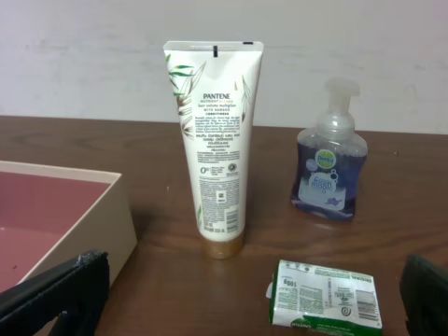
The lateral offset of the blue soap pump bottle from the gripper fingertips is 85 millimeters right.
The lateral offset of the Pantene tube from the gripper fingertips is 30 millimeters left.
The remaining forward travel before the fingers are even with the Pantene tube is 168 millimeters.
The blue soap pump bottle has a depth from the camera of 329 millimeters.
